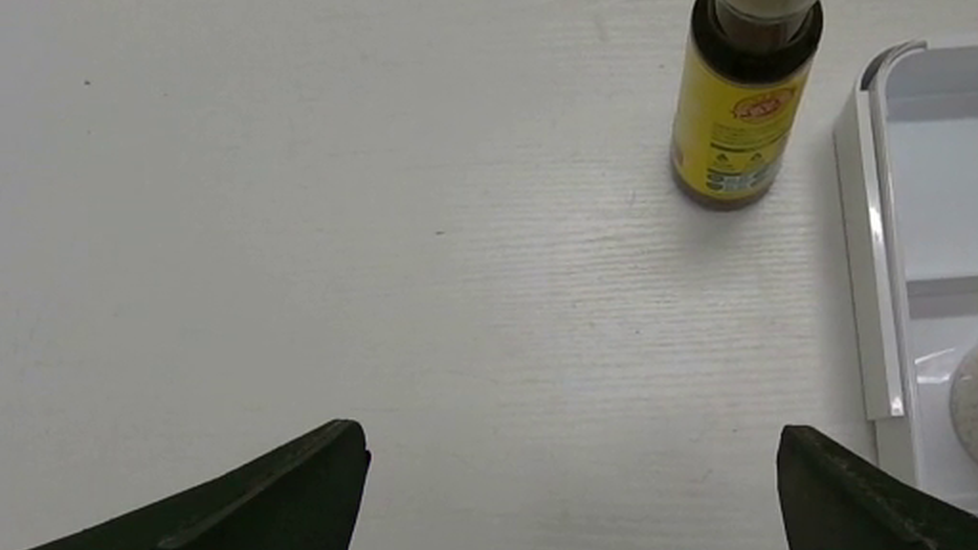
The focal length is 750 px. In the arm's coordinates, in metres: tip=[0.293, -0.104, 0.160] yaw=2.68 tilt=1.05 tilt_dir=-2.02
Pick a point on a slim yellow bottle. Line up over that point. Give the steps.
Slim yellow bottle: at (755, 22)
Going straight down, the gripper lands at: (596, 462)
Offset right in the picture ≈ 0.044 m
Offset up in the picture ≈ 0.104 m
Picture right, in the arm's axes = (cos(yaw), sin(yaw)) = (cos(2.68), sin(2.68)) = (-0.895, 0.445)
Picture up, in the arm's axes = (-sin(yaw), cos(yaw)) = (-0.445, -0.895)
Move = offset right · picture right + offset up · picture up = 0.044 · (-0.895, 0.445) + 0.104 · (-0.445, -0.895) = (-0.086, -0.073) m
Target = tip + move = (0.293, -0.104) + (-0.086, -0.073) = (0.207, -0.177) m
Length of the move = √((-0.086)² + (-0.073)²) = 0.113 m
Lined up before moving (within 0.02 m)? 0.113 ≥ 0.02, so no
